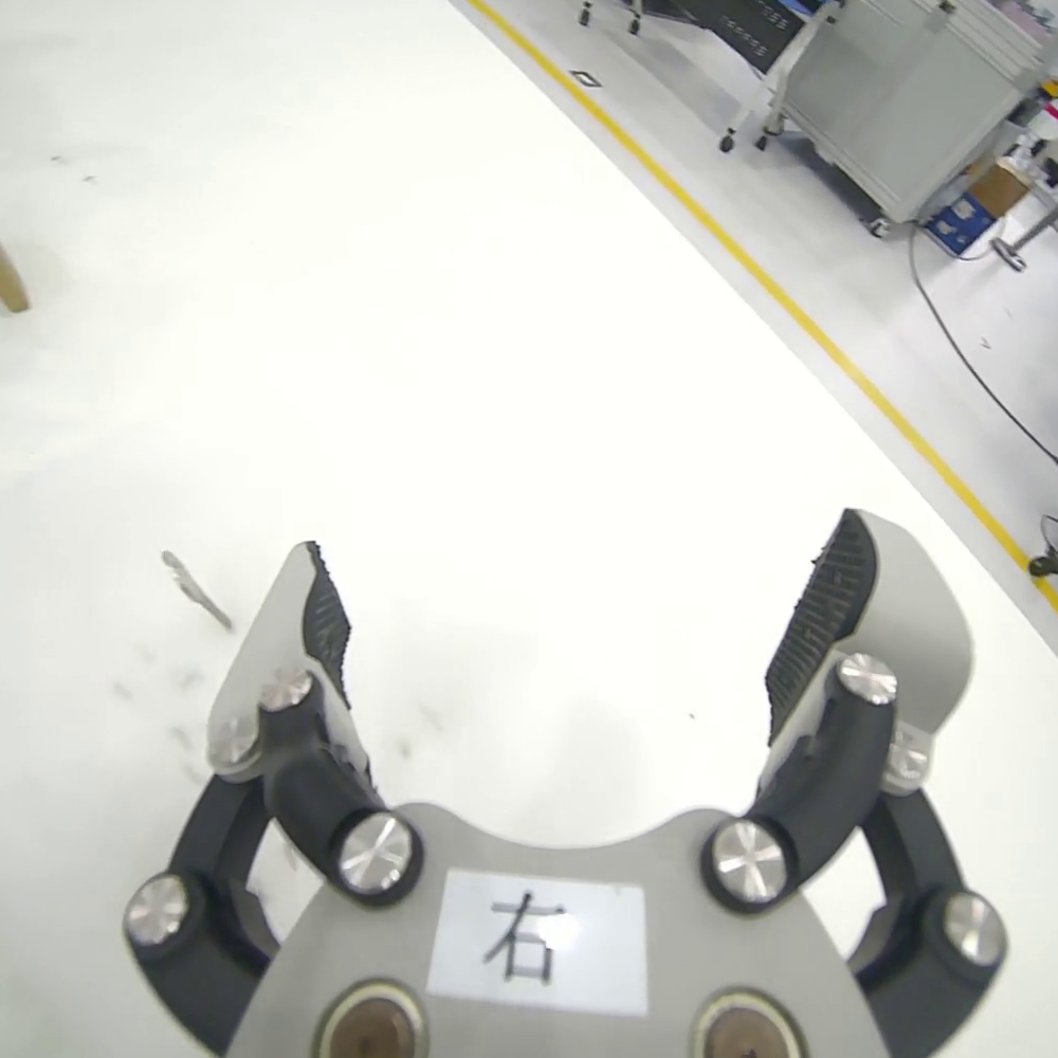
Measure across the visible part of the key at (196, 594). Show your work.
Real size: about 3.7 cm
Opposite edges: (161, 553), (228, 631)
Apparent size = sqrt((228 - 161)^2 + (631 - 553)^2) = 103 px
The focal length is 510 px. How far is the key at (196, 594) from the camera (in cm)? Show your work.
Depth = focal length * real size / apparent size = 510 * 3.7 / 103 = 18.3 cm
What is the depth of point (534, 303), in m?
0.294
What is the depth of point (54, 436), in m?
0.182
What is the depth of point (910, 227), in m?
2.776
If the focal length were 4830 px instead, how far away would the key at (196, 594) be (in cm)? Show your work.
Depth = focal length * real size / apparent size = 4830 * 3.7 / 103 = 173.5 cm
